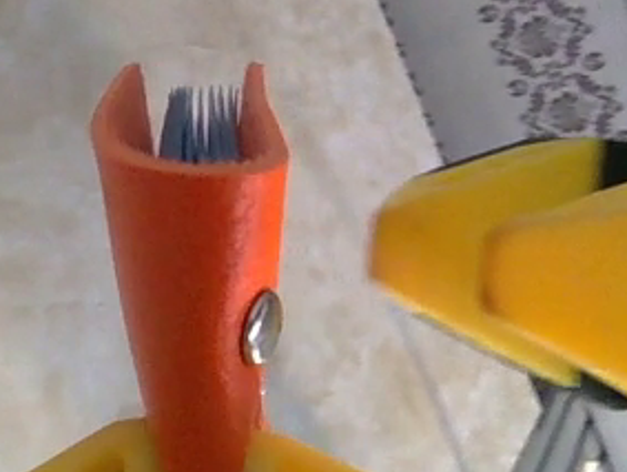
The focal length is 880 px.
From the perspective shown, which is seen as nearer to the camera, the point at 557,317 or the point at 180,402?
the point at 180,402

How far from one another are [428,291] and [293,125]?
300 millimetres

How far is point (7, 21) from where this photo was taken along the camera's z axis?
12.68 inches

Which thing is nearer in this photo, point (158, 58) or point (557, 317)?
point (557, 317)

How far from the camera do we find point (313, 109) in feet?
1.640

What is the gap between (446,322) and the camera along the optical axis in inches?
7.67

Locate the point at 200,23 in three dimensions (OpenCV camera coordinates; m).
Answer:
(-0.057, -0.107, 0.429)

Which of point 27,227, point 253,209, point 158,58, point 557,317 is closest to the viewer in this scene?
point 253,209

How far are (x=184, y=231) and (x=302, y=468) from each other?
0.028 metres

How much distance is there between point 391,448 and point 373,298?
0.081 meters

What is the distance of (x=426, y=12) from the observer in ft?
2.223

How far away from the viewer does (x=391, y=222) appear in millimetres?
187

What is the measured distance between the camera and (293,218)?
1.498 feet

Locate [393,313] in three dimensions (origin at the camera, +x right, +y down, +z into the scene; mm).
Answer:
(44, 44, 519)

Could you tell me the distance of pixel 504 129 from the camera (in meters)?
0.684

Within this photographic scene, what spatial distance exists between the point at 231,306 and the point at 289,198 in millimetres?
387

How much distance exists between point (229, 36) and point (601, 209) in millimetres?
329

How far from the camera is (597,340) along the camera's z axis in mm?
143

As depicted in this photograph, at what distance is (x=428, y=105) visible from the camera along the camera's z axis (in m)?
0.702

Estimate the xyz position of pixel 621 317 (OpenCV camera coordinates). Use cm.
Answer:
(4.6, 1.2, 14.2)

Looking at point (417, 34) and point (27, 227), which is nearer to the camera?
point (27, 227)

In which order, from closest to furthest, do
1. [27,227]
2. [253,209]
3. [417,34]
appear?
[253,209]
[27,227]
[417,34]

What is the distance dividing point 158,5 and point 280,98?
0.096m
